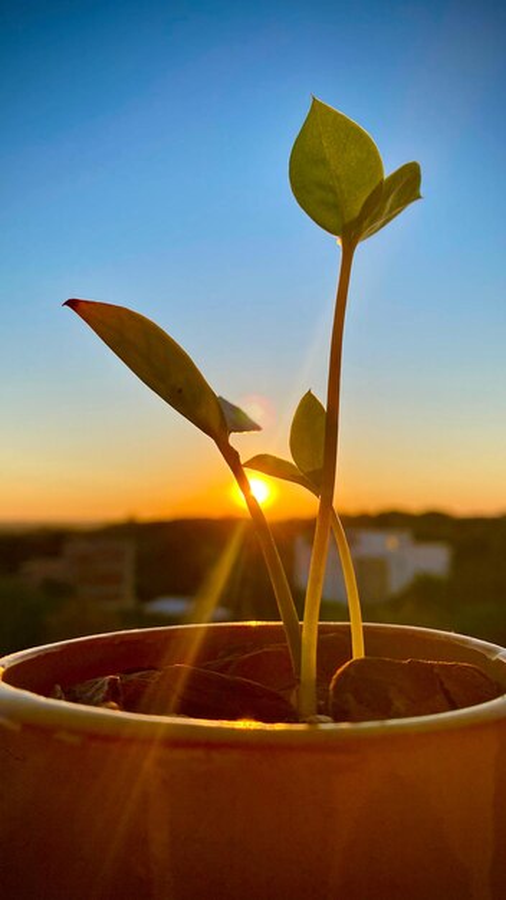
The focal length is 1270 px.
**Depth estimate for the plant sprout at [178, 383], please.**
Roughly 27.5 centimeters.

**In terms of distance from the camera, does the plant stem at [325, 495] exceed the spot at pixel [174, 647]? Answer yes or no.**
no

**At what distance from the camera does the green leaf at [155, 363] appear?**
Roughly 27.3 centimeters.

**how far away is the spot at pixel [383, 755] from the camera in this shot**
Around 22.3 centimeters.

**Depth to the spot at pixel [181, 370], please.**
It's 27.4 centimeters away.

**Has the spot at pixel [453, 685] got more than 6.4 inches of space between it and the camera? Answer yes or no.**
yes

